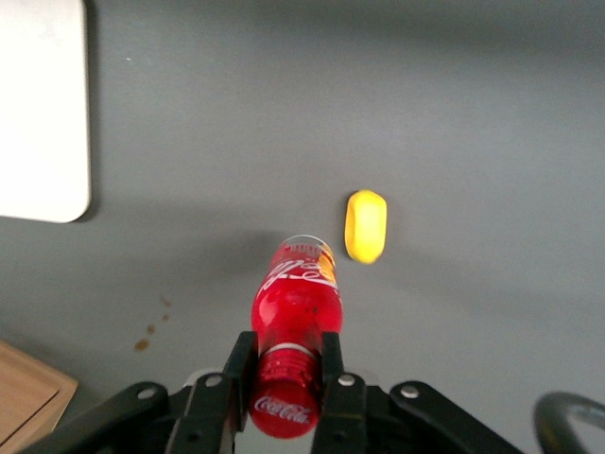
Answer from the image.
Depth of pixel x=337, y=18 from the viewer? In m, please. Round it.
Around 0.38 m.

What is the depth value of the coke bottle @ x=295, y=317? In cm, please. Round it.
Around 16 cm.

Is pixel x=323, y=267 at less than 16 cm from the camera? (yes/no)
No.

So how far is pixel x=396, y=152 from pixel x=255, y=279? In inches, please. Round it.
Around 9 in.

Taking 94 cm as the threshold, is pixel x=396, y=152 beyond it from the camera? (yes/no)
No.

